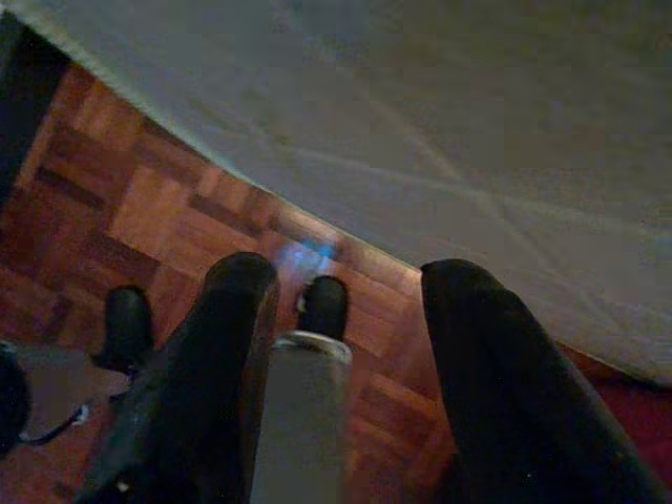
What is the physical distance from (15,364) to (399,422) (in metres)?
0.525

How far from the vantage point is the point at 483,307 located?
7.8 centimetres

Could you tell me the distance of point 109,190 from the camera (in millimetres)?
673

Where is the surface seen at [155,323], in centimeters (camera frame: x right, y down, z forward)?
(-29.2, 12.6, 69.0)

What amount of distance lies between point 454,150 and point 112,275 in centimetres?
68.3

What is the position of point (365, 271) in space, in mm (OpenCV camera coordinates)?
(47, 39, 662)

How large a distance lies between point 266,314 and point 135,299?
0.649 m

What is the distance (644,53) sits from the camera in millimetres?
68

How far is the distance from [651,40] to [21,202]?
82.6 centimetres

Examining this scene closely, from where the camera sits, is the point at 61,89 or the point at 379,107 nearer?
the point at 379,107

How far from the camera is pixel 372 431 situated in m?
0.687

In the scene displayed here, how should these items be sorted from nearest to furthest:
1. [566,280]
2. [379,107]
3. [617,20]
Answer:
[617,20], [379,107], [566,280]

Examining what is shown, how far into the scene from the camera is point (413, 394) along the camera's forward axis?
67.8 centimetres

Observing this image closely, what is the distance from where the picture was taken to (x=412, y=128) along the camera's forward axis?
0.133m

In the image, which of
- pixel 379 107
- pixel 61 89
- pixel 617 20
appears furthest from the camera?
pixel 61 89

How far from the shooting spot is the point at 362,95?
12.5cm

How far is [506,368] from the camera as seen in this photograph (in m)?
0.065

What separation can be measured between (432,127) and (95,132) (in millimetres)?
690

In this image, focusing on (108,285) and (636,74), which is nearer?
(636,74)

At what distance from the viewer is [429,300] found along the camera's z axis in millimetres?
96

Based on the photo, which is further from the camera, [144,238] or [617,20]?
[144,238]

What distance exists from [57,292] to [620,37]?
0.806 meters

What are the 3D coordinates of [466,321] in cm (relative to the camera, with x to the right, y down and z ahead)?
(2.4, 1.4, 7.8)
